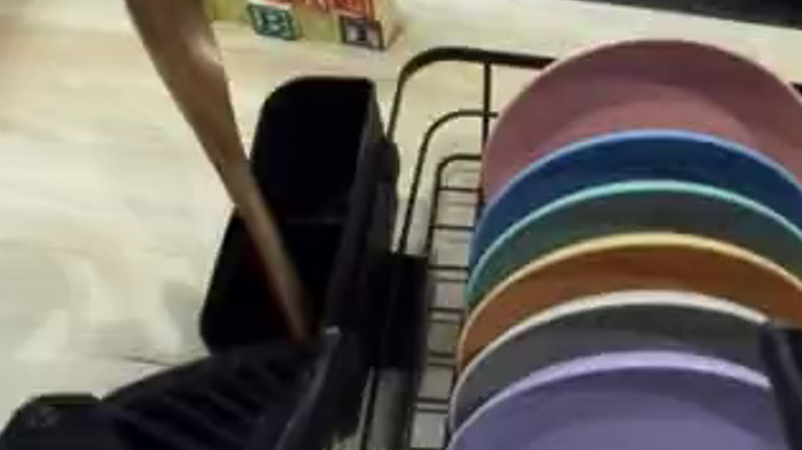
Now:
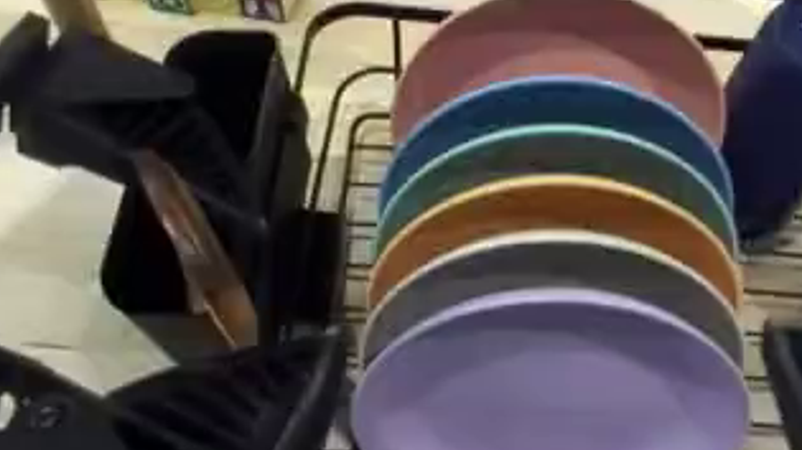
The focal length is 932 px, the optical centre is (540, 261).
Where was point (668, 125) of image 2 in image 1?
[768, 181]
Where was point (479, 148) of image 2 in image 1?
[577, 204]
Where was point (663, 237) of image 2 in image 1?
[760, 296]
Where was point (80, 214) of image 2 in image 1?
[180, 244]
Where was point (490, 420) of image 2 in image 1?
out of view
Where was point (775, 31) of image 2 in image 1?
out of view
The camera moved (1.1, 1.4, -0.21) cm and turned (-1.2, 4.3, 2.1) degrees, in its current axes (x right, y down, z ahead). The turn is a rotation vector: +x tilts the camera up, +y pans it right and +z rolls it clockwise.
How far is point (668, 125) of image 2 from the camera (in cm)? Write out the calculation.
In image 1: (768, 181)
Lens distortion: small
Corrected for the turn = (768, 181) rotated by (1.2, -4.3, -2.1) degrees = (692, 156)
Parallax in y = 156 - 125 = 31 px
Pixels from centre = 156 - 261 = -105 px
Depth = (focal length · move down - pixels from centre · move ahead) / parallax = (932 · 1.4 - (-105) · (-0.21)) / 31 = (1304.8 - 22.05) / 31 = 1282.75 / 31 = 41.4 cm
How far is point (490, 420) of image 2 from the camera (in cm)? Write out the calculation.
In image 1: out of view, so can't triangulate
Depth ≈ 42.5 cm
